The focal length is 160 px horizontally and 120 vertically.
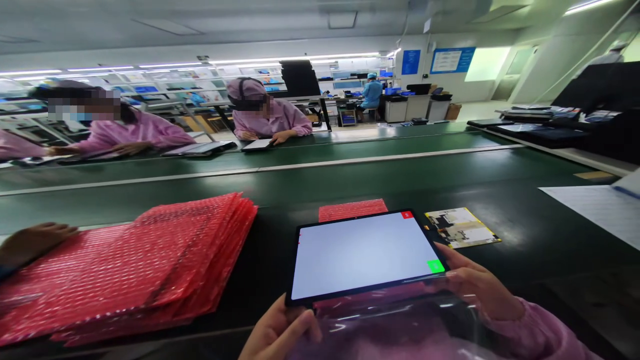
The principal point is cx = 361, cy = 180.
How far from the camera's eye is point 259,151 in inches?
39.91

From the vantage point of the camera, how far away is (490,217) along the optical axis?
3.784ft

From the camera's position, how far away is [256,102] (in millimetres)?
1003

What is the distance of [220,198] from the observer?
1.331 feet

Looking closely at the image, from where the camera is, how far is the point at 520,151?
0.886 meters

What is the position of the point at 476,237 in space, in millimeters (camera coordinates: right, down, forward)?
(276, 182, 382)

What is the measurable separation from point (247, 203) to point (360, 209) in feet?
1.035

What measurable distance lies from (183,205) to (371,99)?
395.4 centimetres

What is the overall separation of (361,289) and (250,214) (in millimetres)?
379

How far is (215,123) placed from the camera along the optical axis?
3932 millimetres

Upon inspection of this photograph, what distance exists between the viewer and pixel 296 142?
115.8 centimetres

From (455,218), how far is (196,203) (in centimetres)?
67.5

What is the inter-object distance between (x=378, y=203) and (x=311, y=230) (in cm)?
23.5

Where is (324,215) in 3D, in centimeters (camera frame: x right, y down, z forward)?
(-10.7, 13.3, 45.9)

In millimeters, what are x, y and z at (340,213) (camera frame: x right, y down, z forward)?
(-62, 127, 461)

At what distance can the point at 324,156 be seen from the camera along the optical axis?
5.249 feet

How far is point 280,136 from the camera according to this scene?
3.493ft
